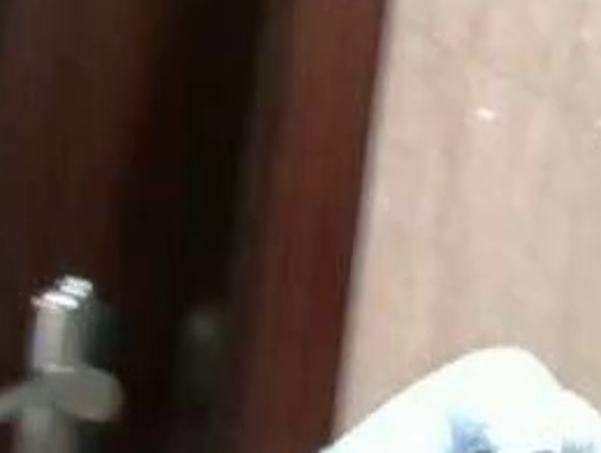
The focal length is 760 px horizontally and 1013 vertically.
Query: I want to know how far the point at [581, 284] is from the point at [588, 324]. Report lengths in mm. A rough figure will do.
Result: 30
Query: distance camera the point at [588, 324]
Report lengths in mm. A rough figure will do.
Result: 674
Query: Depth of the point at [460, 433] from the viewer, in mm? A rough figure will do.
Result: 192
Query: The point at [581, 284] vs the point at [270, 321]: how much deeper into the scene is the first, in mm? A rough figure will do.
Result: 200
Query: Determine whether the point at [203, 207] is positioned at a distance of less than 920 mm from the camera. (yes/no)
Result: Yes
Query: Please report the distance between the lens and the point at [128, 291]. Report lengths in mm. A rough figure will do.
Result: 532
